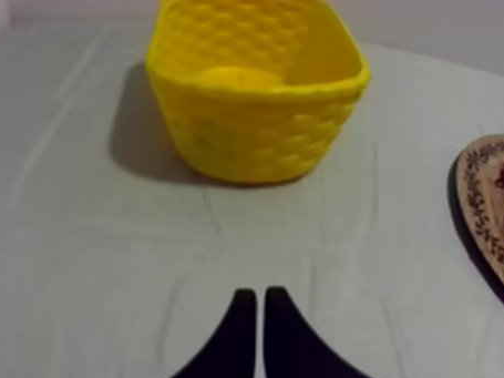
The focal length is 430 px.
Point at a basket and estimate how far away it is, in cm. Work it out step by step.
Location: (255, 121)
Endpoints: (153, 92), (363, 92)
Span in pixels = 363 - 153 = 210 px
True span ≈ 17.2 cm
Depth = focal length × true span / span in pixels = 430 × 17.2 / 210 = 35.2 cm
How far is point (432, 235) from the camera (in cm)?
38.4
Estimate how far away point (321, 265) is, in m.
0.348
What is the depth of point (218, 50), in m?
0.502
